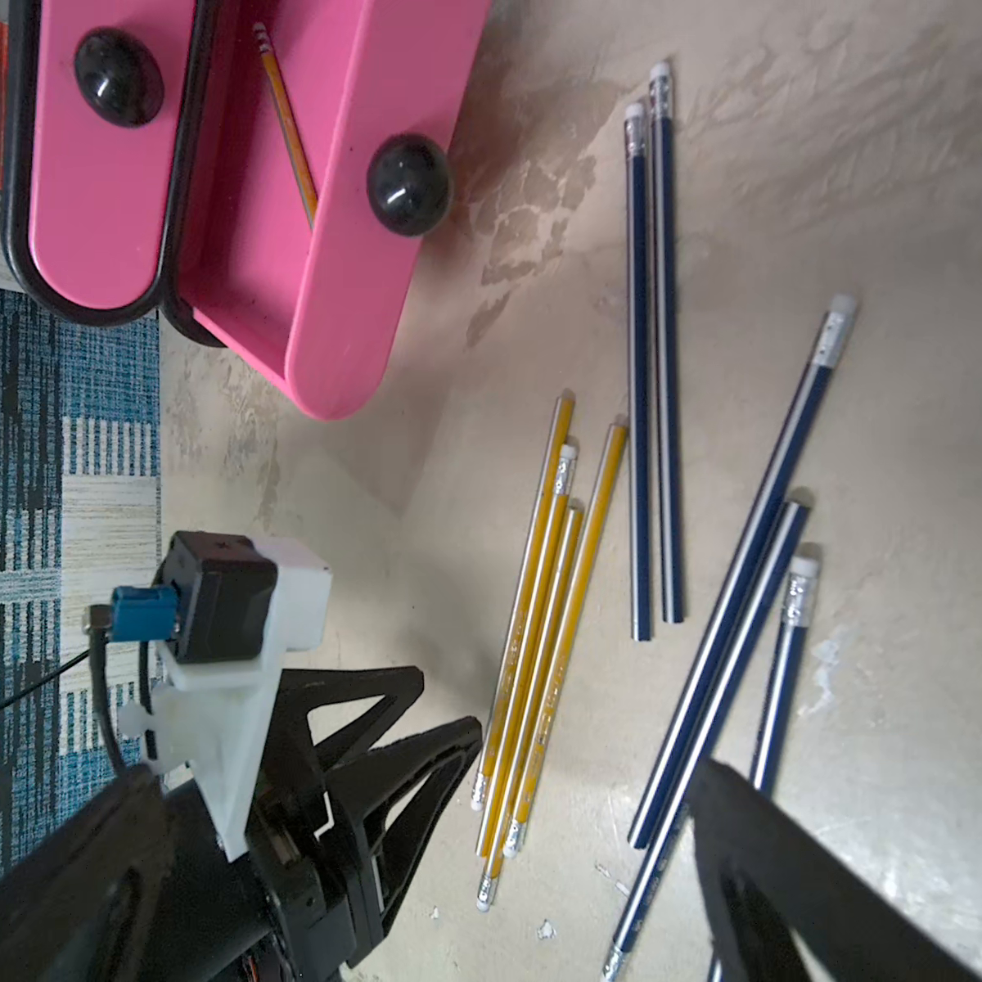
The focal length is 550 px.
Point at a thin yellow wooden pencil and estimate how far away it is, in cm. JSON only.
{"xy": [568, 400], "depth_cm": 23.7}
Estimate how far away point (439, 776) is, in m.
0.230
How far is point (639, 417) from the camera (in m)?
0.210
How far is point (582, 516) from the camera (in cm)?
23.3
